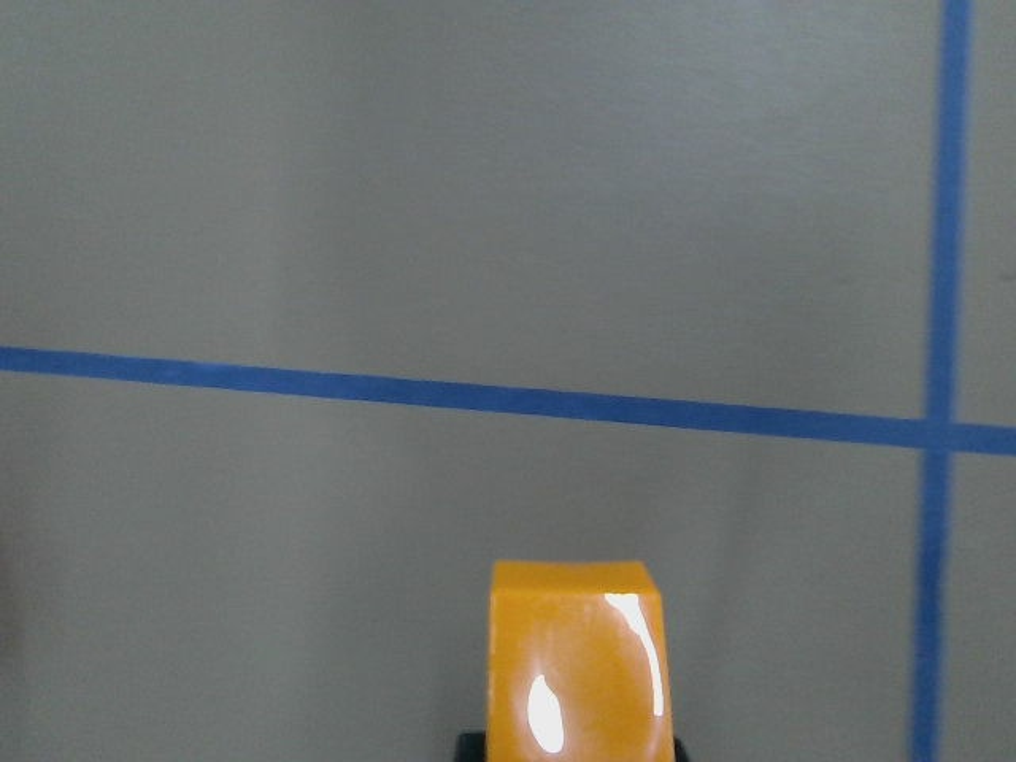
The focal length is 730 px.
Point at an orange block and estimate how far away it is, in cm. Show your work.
Position in the image: (580, 683)
Edges: (489, 661), (665, 661)
Apparent size = 665 - 489 = 176 px
True size ≈ 3.4 cm
Depth = focal length * true size / apparent size = 730 * 3.4 / 176 = 14.1 cm
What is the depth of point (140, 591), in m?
0.29
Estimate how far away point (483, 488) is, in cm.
27.3
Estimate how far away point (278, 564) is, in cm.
28.1
